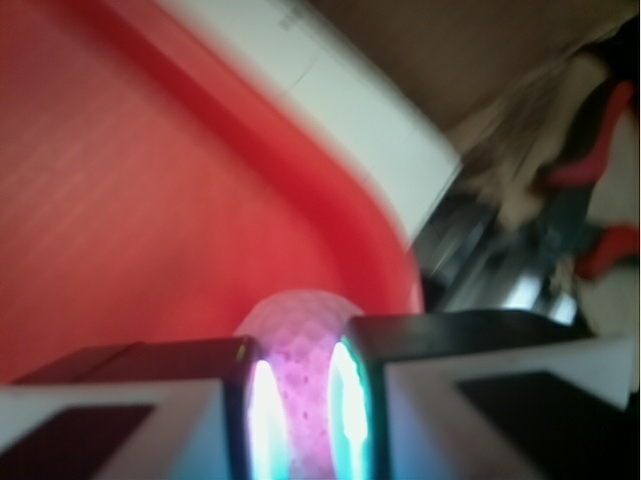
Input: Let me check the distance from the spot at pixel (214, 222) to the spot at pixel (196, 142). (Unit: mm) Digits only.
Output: 23
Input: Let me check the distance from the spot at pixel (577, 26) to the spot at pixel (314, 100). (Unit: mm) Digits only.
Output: 78
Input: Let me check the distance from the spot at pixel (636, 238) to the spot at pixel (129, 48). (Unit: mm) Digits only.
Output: 167
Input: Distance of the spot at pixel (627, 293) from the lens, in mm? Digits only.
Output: 116
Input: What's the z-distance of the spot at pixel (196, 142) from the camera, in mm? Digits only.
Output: 90
